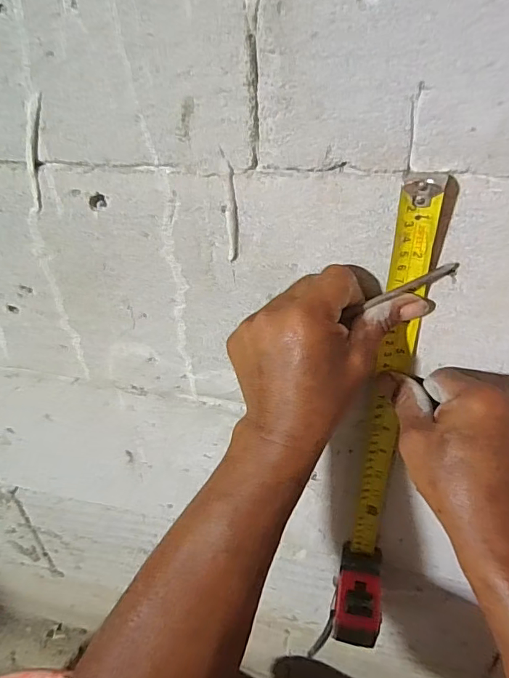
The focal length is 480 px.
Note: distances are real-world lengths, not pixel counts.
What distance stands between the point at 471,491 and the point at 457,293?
0.120 meters

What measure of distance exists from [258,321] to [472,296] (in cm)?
13.6

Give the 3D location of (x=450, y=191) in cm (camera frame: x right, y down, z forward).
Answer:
(11.0, -8.3, 26.8)

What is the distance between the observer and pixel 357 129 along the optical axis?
10.22 inches

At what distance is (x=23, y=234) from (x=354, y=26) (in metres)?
0.269

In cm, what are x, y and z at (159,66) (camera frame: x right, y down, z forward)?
(-5.3, -15.4, 26.9)

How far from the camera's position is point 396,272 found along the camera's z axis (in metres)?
0.299

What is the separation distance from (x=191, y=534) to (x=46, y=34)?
0.301m

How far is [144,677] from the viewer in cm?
24.5

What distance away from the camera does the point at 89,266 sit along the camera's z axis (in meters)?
0.366

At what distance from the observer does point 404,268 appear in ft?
0.977

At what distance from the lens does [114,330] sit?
395 millimetres

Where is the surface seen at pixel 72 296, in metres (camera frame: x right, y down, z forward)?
(-0.149, -0.035, 0.390)

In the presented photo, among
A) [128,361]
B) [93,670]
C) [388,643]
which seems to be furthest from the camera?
[388,643]

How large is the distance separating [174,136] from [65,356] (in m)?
0.236

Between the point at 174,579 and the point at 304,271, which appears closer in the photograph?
the point at 174,579

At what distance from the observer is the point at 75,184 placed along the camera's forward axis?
0.327 metres

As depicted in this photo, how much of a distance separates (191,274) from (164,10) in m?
0.157

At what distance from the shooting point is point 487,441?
27.0cm

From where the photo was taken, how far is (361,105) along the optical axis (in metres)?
0.252

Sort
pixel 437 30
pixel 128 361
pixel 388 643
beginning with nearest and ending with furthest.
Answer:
pixel 437 30
pixel 128 361
pixel 388 643

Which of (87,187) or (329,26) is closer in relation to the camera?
(329,26)

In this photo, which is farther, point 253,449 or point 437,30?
point 253,449
